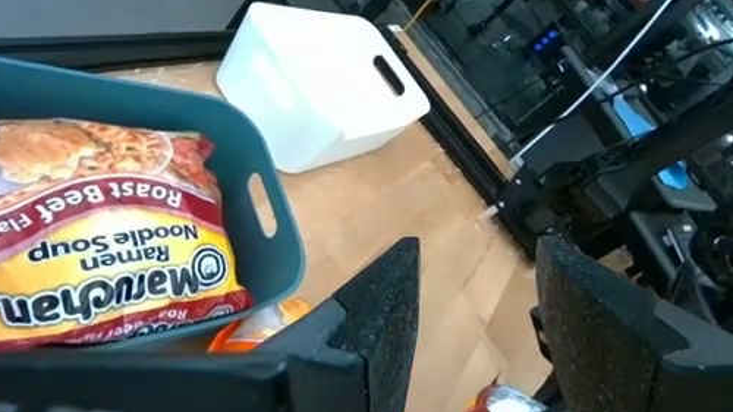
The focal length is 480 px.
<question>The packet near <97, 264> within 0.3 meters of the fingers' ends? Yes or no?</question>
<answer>yes</answer>
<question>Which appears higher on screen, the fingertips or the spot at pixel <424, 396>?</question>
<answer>the fingertips</answer>
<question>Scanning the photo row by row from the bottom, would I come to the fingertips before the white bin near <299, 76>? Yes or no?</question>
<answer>yes</answer>
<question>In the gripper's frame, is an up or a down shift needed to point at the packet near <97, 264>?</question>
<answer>down</answer>
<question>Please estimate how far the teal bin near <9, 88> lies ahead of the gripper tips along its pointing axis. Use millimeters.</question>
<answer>~133 millimeters</answer>
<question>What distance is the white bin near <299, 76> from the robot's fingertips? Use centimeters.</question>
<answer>~33 centimeters</answer>
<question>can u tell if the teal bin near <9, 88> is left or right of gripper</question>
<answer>left</answer>
